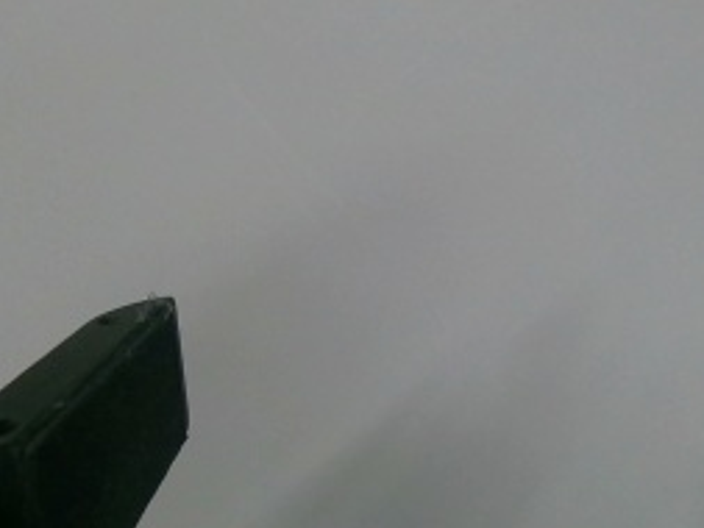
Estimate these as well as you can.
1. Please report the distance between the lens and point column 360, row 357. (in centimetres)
15.5 cm.
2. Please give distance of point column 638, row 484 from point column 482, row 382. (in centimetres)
That's roughly 4.1 cm.
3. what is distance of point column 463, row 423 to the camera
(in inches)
Somewhere near 5.5 in.
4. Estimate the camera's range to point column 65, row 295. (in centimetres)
About 18.1 cm.
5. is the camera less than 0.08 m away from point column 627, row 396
No.
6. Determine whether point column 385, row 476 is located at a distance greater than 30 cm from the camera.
No.
